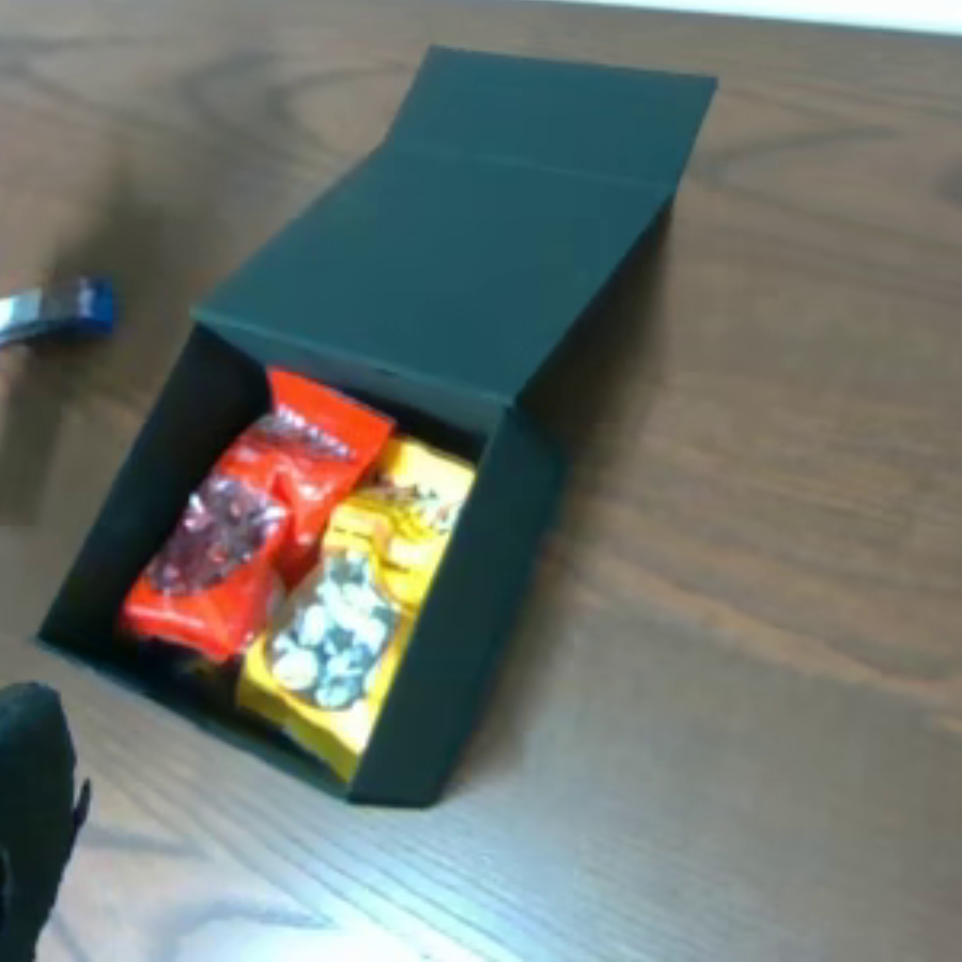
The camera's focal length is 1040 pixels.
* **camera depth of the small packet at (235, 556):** 0.502 m.
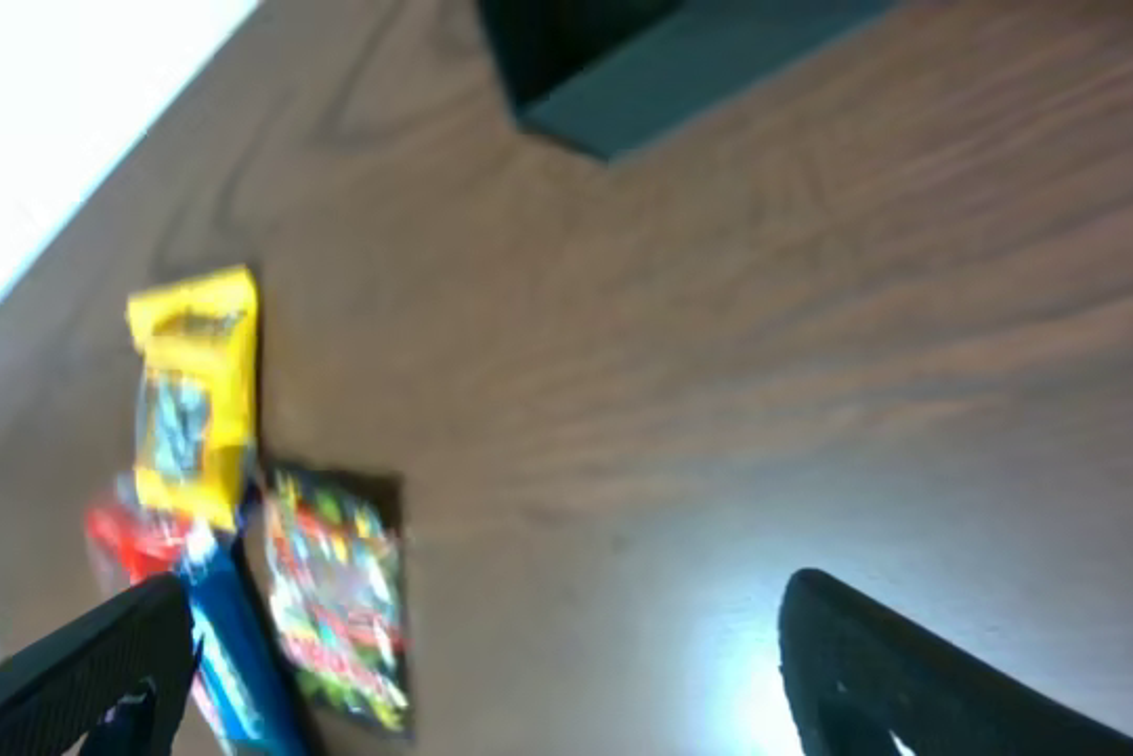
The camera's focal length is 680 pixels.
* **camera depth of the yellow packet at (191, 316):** 0.450 m.
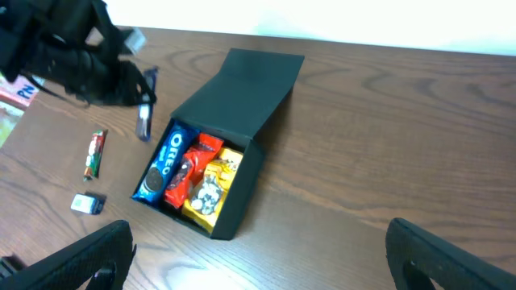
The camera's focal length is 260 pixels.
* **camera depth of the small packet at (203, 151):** 0.520 m.
